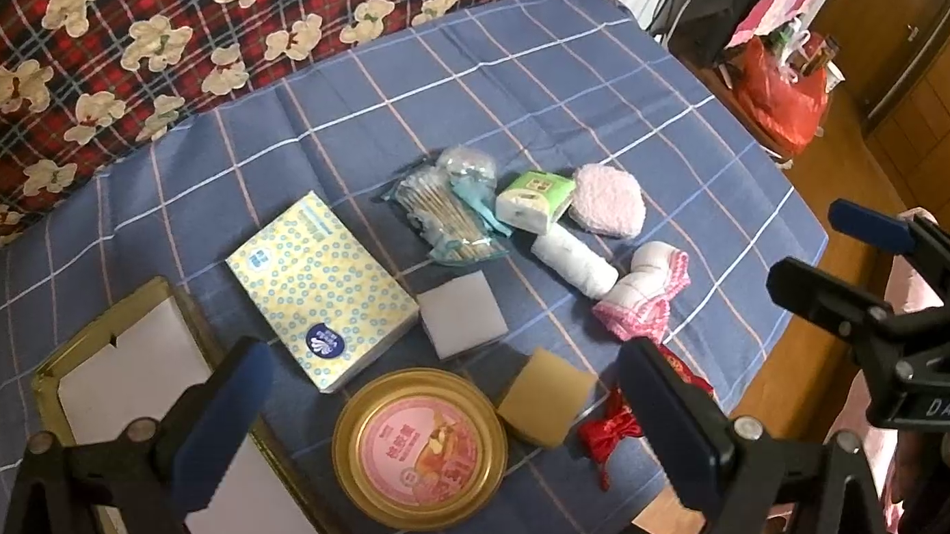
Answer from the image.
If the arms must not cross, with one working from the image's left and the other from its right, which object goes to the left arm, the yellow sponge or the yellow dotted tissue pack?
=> The yellow dotted tissue pack.
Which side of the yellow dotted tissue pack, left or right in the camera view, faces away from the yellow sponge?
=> Left.
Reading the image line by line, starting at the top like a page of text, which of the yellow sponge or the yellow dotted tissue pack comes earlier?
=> The yellow dotted tissue pack.
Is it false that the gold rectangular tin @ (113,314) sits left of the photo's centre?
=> No.
